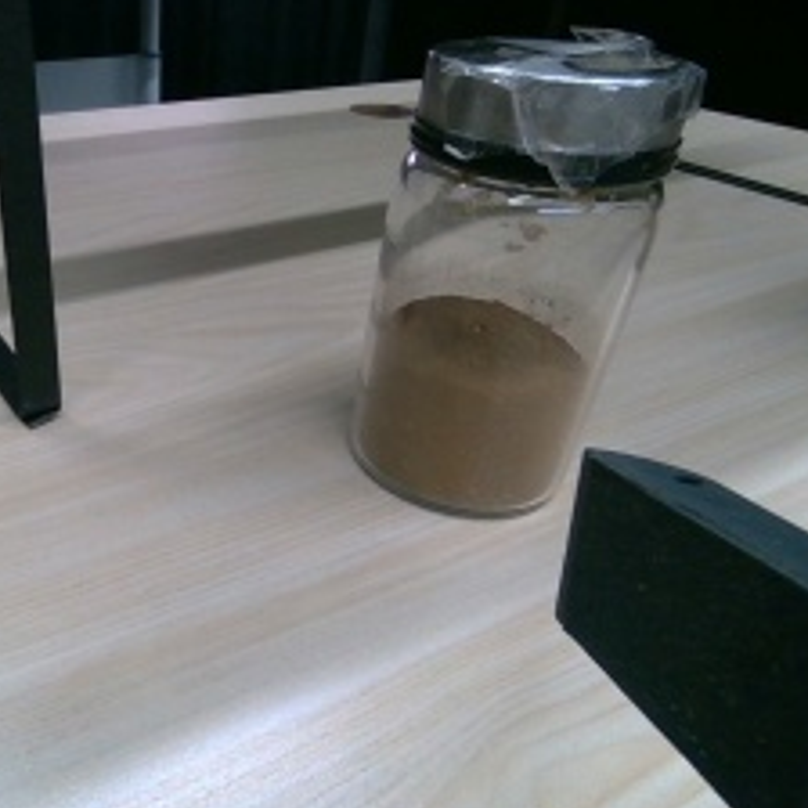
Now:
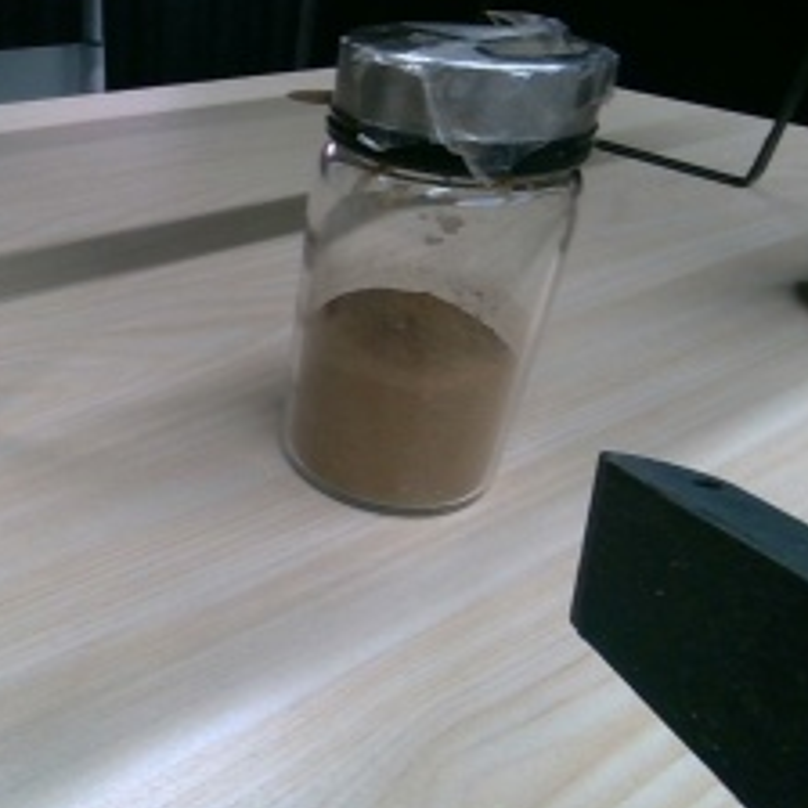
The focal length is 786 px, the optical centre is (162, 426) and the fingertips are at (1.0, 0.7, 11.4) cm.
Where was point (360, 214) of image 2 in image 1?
[441, 222]
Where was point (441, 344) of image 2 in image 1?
[514, 351]
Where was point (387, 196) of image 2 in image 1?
[469, 204]
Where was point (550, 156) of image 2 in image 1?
[634, 168]
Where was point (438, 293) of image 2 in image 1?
[510, 303]
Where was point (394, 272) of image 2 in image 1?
[468, 280]
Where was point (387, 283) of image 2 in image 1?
[460, 291]
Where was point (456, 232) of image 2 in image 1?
[537, 240]
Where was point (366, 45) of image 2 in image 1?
[454, 58]
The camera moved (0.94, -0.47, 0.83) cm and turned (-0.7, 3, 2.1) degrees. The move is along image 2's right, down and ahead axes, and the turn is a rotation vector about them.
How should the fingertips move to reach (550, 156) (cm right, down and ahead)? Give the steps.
Same point in image 1: (634, 168)
Lens distortion: small, but there's too little parallax to triangulate reliably
Depth by eye ≈ 16.4 cm
Right of the camera = (x - centre x) * depth / focal length = (550 - 162) * 16.4 / 786 = 8.1 cm
Down from the camera = (y - centre y) * depth / focal length = (156 - 426) * 16.4 / 786 = -5.6 cm
Offset = (right, down, depth) - fingertips = (8.1, -5.6, 16.4) - (1.0, 0.7, 11.4) = (7.1, -6.3, 5.0) cm
Would closing now pinch that exact spot? no
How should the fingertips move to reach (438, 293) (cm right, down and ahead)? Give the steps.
Same point in image 1: (510, 303)
Lens distortion: small, but there's too little parallax to triangulate reliably
Depth by eye ≈ 17.9 cm
Right of the camera = (x - centre x) * depth / focal length = (438 - 162) * 17.9 / 786 = 6.3 cm
Down from the camera = (y - centre y) * depth / focal length = (293 - 426) * 17.9 / 786 = -3.0 cm
Offset = (right, down, depth) - fingertips = (6.3, -3.0, 17.9) - (1.0, 0.7, 11.4) = (5.3, -3.7, 6.5) cm
Would closing now pinch that exact spot? no
